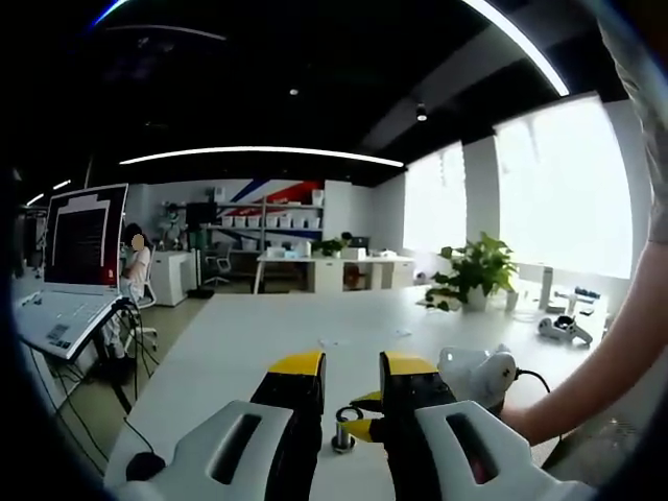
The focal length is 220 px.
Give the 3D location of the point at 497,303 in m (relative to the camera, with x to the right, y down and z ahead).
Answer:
(0.777, 0.249, 0.946)

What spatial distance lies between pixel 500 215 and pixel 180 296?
15.170 feet

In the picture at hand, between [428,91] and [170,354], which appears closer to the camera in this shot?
[170,354]

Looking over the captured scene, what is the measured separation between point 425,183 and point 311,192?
293.5 cm

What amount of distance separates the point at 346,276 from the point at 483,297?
326.1cm

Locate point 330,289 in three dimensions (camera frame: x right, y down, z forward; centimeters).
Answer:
(-25.2, 47.4, 303.9)

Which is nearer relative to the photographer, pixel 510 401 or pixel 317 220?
pixel 510 401

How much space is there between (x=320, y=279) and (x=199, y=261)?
255.6 centimetres

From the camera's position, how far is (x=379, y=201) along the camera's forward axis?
545.6cm

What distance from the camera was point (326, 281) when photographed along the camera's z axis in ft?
9.90

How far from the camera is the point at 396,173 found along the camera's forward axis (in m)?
4.71

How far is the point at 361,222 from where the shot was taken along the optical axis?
5702mm

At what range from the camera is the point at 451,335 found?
62.3cm

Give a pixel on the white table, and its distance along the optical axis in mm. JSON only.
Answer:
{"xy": [261, 340], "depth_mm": 562}

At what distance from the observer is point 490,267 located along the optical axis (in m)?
0.80

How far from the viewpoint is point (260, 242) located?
5.06 meters

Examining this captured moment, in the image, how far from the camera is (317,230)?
5343 mm

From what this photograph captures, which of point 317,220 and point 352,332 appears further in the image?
point 317,220

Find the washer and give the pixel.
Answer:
(349, 414)
